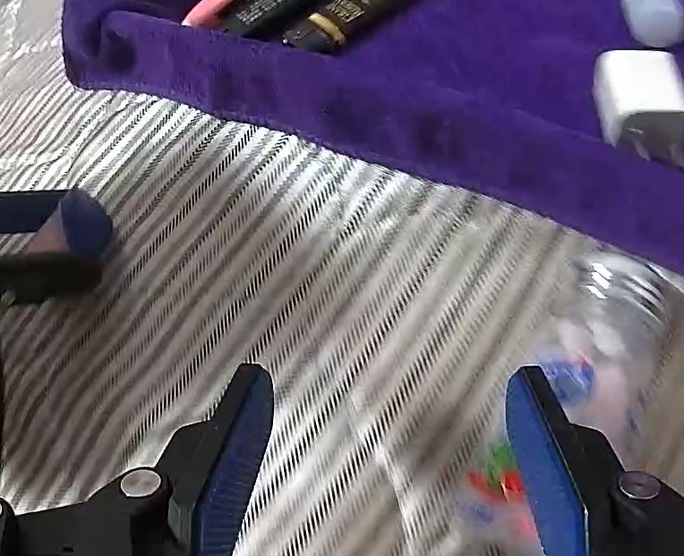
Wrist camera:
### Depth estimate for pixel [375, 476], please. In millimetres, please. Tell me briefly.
Depth: 153 millimetres.

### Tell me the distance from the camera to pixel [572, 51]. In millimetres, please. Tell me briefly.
About 196 millimetres from the camera.

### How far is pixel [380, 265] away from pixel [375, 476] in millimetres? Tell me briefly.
Estimated: 69 millimetres.

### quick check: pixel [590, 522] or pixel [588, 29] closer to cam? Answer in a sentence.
Pixel [590, 522] is the nearer one.

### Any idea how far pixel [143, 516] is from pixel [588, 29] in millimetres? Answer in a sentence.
The distance is about 231 millimetres.

